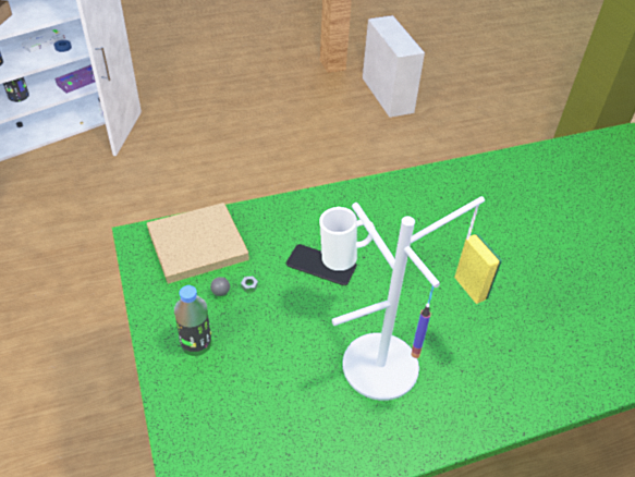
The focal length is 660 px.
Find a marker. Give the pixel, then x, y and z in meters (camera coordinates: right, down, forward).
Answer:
[420, 332], at (0.173, 0.158, 1.099)

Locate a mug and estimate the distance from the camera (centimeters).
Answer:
(342, 243), 121.6 centimeters

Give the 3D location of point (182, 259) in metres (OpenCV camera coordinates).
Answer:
(-0.305, 0.048, 1.485)

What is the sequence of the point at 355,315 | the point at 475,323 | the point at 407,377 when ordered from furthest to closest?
1. the point at 475,323
2. the point at 407,377
3. the point at 355,315

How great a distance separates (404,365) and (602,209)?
749 mm

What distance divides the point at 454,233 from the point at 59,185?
1845 mm

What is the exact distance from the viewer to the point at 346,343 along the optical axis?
1.376 meters

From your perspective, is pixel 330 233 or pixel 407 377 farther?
pixel 407 377

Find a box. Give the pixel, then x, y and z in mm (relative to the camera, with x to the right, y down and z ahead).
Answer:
(196, 242), at (-280, 9, 1524)

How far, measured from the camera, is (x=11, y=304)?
233.1 centimetres

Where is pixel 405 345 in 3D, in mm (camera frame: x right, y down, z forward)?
(183, 222, 1361)

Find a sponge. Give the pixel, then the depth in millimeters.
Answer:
(477, 268), 1147 millimeters

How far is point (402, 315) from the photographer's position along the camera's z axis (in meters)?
1.432

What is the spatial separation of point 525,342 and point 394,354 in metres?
0.289

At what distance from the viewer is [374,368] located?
1320 millimetres

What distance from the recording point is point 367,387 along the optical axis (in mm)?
1290

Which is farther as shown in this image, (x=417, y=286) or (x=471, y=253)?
(x=417, y=286)

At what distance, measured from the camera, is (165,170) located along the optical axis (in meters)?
2.859

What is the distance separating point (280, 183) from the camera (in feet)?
9.278

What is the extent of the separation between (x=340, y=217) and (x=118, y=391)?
1.213 meters

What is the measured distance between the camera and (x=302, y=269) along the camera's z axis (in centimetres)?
150.3
